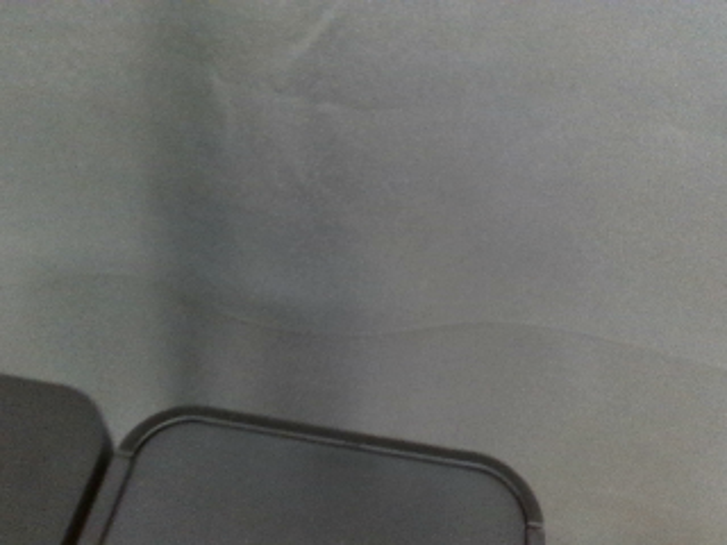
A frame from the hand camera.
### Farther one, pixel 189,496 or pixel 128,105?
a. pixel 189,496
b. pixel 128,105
b

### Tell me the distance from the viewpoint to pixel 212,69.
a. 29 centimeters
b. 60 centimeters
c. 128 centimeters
a

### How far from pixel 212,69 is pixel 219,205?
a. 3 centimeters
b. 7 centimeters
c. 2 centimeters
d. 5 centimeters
b

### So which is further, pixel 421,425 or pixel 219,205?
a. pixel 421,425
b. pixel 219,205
a

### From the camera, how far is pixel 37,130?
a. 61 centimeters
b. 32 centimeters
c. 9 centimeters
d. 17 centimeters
b

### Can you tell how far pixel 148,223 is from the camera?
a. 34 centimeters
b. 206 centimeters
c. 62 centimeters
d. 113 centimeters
a

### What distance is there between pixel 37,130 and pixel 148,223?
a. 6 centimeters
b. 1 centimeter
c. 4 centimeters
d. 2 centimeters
a

